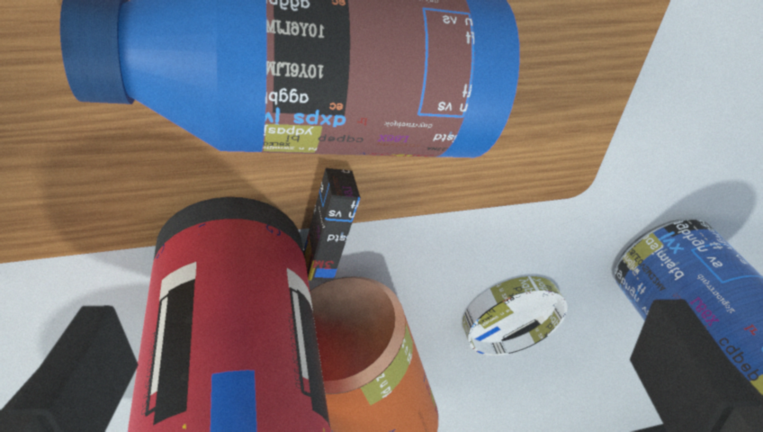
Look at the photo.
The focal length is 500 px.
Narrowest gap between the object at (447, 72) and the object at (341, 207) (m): 0.03 m
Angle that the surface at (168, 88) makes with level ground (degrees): 32°
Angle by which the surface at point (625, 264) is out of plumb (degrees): 1°
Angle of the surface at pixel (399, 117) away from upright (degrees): 87°
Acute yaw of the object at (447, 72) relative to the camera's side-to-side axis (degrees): 11°
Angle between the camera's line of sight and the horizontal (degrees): 46°
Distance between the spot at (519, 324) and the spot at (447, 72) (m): 0.24 m
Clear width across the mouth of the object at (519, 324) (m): 0.06 m
